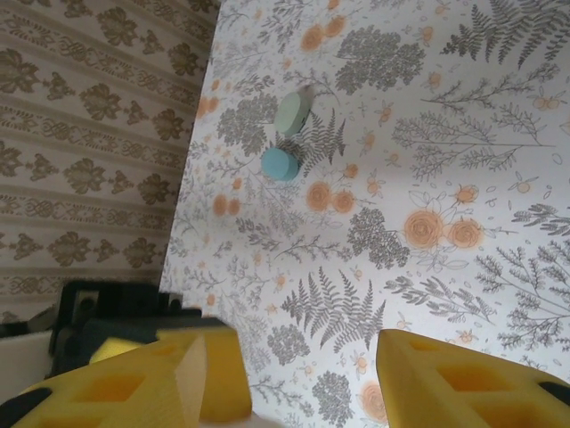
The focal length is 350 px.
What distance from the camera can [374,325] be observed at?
39.0 centimetres

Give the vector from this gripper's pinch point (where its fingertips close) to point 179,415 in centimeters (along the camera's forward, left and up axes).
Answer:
(-2.1, 2.4, -0.7)

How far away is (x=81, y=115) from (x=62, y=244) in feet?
0.794

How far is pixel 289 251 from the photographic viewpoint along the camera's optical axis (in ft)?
1.605

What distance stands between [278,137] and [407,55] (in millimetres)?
212

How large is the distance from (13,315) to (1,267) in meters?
0.091

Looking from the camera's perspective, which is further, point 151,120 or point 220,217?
point 151,120

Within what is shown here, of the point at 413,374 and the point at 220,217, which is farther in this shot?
the point at 220,217

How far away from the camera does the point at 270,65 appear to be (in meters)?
0.566

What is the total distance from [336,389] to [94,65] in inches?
26.14

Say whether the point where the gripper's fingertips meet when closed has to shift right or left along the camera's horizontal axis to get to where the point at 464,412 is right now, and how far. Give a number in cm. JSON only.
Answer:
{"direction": "right", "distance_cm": 2.7}

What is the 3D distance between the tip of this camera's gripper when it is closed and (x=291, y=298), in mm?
391

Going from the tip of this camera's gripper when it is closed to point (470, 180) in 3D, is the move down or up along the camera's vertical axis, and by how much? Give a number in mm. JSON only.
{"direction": "up", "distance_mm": 68}

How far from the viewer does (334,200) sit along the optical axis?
448 millimetres

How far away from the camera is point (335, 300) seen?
0.429 metres

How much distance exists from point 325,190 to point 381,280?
13.8 centimetres

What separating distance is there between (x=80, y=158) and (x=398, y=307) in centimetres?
60.4

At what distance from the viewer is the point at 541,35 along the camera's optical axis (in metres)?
0.314

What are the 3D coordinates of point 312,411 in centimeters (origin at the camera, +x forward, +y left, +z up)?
(43.1, -3.1, -24.7)

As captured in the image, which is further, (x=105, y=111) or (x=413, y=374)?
(x=105, y=111)

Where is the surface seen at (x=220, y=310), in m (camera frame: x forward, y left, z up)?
(0.575, 0.111, -0.160)

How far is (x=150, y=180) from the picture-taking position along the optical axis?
741 mm

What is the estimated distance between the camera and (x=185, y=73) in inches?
29.46

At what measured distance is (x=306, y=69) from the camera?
20.08 inches

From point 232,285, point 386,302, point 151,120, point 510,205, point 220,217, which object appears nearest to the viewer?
point 510,205

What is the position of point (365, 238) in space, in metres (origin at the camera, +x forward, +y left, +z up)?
(0.411, -0.092, -0.029)

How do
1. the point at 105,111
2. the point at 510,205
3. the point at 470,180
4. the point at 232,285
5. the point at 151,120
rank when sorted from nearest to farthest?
the point at 510,205
the point at 470,180
the point at 232,285
the point at 105,111
the point at 151,120
